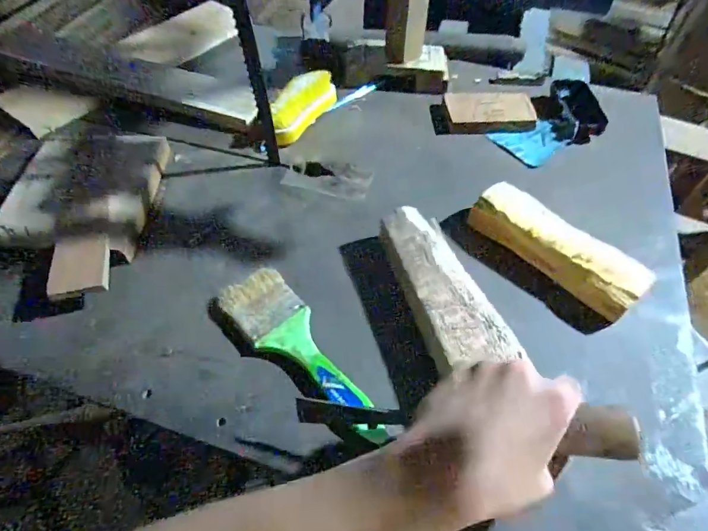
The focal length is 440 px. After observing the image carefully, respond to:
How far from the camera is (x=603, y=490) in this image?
336mm

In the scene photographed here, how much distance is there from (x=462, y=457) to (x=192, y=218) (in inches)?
14.49

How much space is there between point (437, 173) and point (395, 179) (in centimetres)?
5.7

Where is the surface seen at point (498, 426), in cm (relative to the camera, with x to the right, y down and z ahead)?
(8.6, 9.5, 26.0)

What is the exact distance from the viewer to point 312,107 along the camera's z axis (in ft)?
1.884

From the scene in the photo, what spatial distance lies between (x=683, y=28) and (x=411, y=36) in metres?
0.799

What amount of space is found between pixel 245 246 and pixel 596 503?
0.389 m

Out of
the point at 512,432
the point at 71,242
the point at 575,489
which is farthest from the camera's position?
the point at 71,242

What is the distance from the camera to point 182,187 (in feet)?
1.656

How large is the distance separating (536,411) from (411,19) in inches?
20.82

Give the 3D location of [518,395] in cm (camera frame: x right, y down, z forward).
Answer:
(9.9, 7.8, 26.3)

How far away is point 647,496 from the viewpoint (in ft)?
1.090

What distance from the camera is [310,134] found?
580 mm

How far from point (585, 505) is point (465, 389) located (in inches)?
6.25

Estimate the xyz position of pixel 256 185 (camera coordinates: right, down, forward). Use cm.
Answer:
(-11.5, -9.5, 52.0)

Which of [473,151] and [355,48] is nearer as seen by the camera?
[473,151]

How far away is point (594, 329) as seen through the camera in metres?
0.418

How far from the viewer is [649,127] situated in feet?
2.132

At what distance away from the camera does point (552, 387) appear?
0.260 m

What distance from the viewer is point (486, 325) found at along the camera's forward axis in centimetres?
37.1

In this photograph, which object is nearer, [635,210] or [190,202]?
[190,202]

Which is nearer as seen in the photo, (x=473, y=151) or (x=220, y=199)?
(x=220, y=199)

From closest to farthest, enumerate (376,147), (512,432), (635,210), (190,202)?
(512,432)
(190,202)
(376,147)
(635,210)
